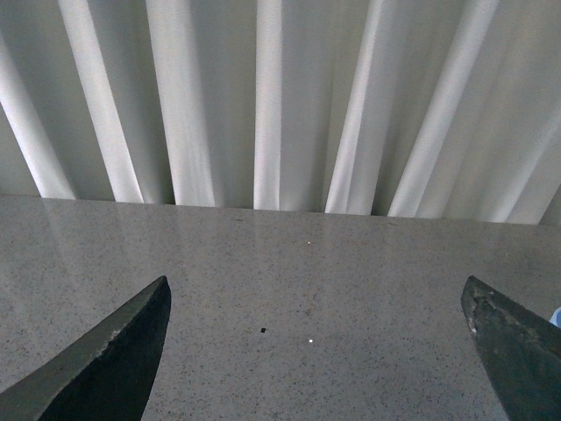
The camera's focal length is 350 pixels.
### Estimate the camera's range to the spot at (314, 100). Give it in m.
0.560 meters

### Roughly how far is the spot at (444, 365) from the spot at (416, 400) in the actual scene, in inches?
2.4 inches

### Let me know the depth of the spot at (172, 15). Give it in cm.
47.1 centimeters

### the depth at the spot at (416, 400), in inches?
14.1 inches

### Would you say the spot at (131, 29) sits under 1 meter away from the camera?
yes

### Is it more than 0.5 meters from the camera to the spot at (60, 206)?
yes

